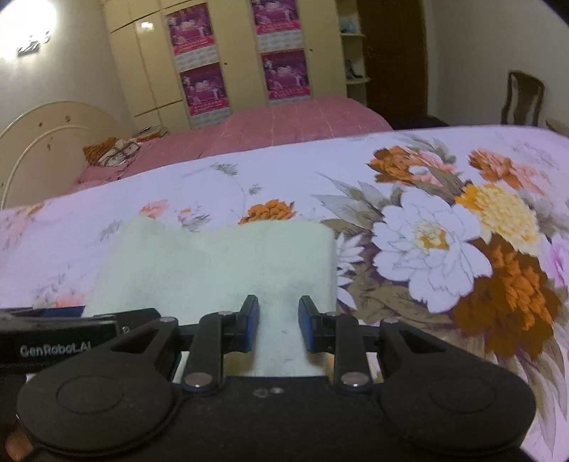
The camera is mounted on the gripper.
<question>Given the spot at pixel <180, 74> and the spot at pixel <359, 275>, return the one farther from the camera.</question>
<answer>the spot at pixel <180, 74></answer>
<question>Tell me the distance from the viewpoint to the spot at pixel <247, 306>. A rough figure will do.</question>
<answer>about 12 cm</answer>
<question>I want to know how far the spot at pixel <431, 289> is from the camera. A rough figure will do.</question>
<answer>about 18 cm</answer>
